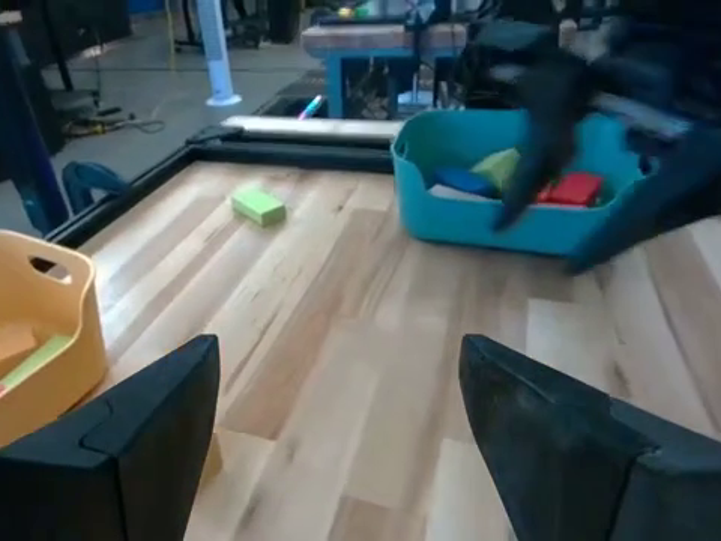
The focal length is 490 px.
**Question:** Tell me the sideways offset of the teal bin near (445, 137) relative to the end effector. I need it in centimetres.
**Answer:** right by 13.6 cm

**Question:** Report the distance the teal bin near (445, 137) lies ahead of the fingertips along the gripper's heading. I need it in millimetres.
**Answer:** around 418 mm

